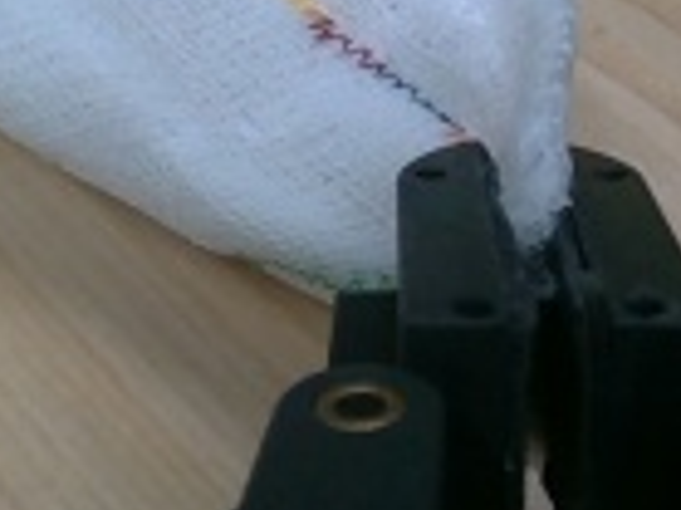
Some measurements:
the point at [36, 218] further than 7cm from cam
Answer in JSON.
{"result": true}

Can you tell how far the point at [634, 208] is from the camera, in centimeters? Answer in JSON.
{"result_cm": 8.9}

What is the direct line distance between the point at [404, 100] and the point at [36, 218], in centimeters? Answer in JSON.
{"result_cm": 5.5}

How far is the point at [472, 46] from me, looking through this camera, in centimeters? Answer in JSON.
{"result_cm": 10.3}

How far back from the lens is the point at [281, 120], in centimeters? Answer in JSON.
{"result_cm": 10.4}

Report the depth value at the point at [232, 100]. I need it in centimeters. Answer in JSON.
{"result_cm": 10.6}

